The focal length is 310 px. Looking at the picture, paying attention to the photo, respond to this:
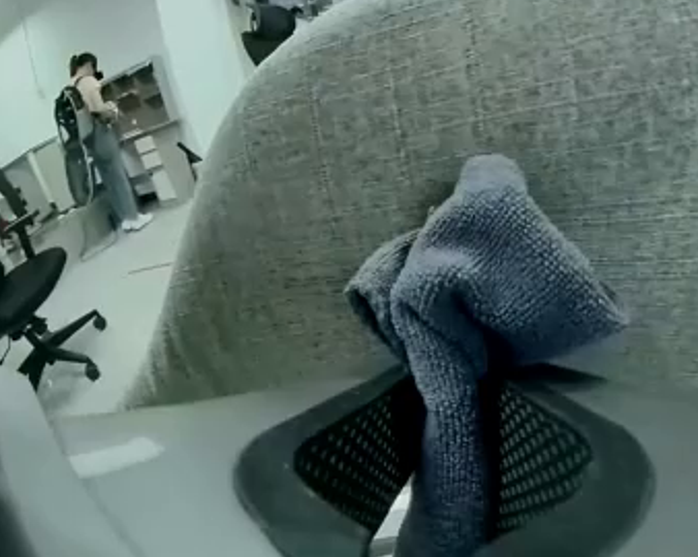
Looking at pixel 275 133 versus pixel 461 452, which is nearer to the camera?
pixel 461 452

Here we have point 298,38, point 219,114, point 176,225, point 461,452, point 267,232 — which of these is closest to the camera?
point 461,452

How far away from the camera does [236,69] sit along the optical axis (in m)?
3.43

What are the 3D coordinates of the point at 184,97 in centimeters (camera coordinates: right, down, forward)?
(-161.2, -152.6, 258.8)

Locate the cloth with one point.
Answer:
(469, 306)

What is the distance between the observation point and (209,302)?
0.490 ft

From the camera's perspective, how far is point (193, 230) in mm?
145

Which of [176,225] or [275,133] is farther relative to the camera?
[176,225]

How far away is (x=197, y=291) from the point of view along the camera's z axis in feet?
0.49

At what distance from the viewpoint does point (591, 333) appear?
0.197 ft

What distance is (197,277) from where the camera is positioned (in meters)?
0.15

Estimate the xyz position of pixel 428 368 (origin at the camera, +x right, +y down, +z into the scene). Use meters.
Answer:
(0.018, 0.022, 0.075)

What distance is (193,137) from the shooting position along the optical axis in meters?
2.75

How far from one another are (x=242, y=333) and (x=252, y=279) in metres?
0.03

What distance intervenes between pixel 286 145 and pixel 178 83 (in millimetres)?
3265

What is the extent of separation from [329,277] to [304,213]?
27 mm

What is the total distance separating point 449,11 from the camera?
2.78 inches

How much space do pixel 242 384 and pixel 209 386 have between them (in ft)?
0.06
